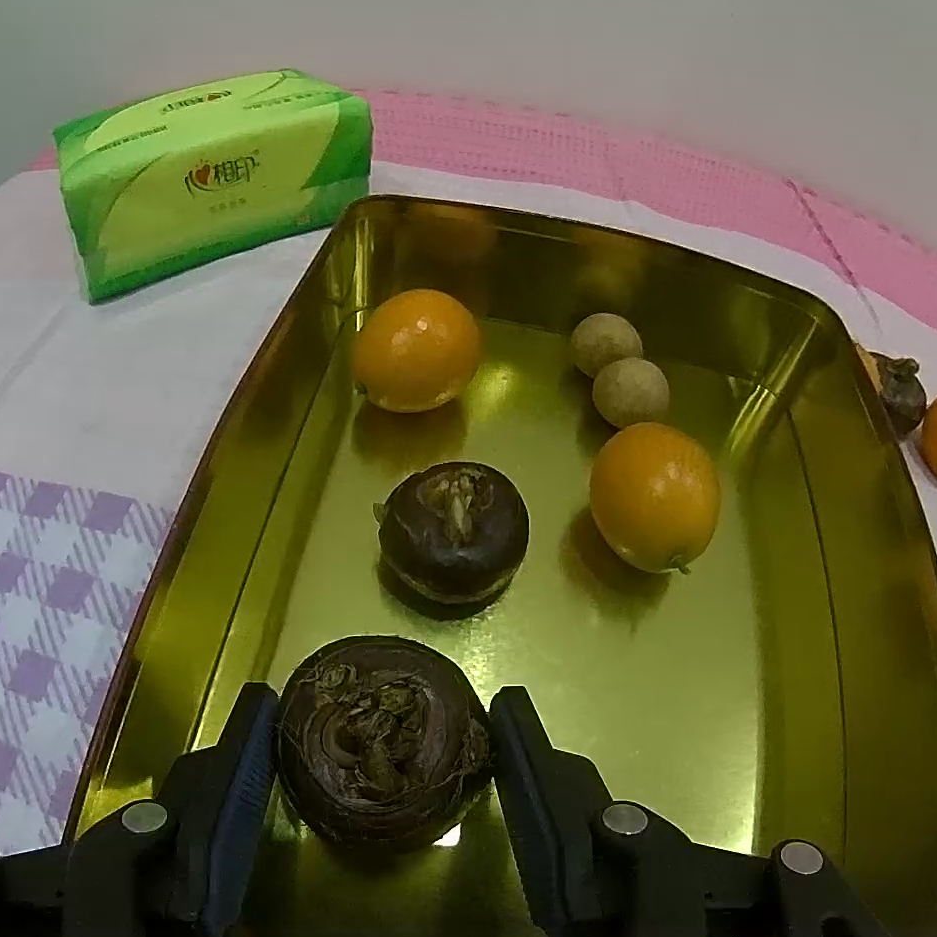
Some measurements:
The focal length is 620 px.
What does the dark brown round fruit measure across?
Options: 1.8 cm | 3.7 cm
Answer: 3.7 cm
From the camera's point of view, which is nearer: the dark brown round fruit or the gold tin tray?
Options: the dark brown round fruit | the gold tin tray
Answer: the dark brown round fruit
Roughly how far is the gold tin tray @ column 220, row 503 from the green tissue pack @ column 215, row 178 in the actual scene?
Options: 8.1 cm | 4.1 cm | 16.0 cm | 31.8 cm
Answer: 16.0 cm
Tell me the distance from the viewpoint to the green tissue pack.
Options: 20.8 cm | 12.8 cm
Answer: 20.8 cm
